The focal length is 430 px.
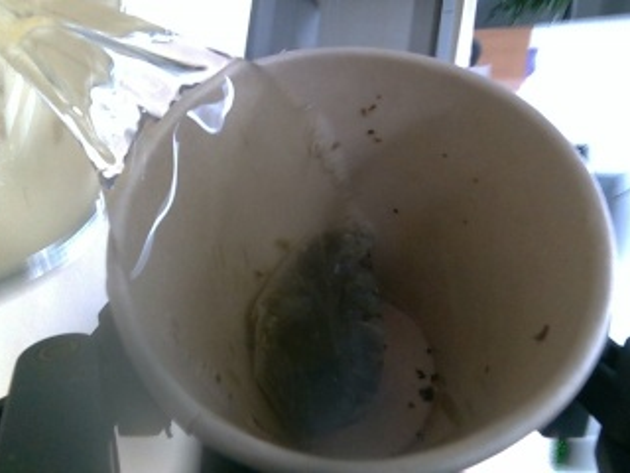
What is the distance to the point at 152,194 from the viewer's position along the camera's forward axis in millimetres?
80

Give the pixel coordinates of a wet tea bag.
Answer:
(323,326)

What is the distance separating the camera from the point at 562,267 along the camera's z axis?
0.081 m

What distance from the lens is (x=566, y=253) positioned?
80 millimetres

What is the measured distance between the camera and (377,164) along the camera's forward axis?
0.415ft

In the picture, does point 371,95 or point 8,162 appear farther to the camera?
point 8,162

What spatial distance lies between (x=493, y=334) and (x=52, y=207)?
0.789 ft

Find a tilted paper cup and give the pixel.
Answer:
(353, 257)

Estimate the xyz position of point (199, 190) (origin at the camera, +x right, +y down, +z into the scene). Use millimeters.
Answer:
(-26, -10, 94)

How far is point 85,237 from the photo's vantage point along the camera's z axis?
0.861 ft

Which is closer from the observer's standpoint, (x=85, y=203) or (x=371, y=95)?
(x=371, y=95)

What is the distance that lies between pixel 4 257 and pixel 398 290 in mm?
203

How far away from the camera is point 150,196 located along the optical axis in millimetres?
80

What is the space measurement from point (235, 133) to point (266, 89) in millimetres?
12

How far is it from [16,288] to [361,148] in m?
0.211

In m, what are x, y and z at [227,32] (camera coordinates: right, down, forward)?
(-0.077, -0.179, 0.372)

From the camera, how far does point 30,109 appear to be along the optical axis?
221mm

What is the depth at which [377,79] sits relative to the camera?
10.0cm

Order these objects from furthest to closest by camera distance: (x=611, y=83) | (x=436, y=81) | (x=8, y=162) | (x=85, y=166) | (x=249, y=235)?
1. (x=611, y=83)
2. (x=85, y=166)
3. (x=8, y=162)
4. (x=249, y=235)
5. (x=436, y=81)
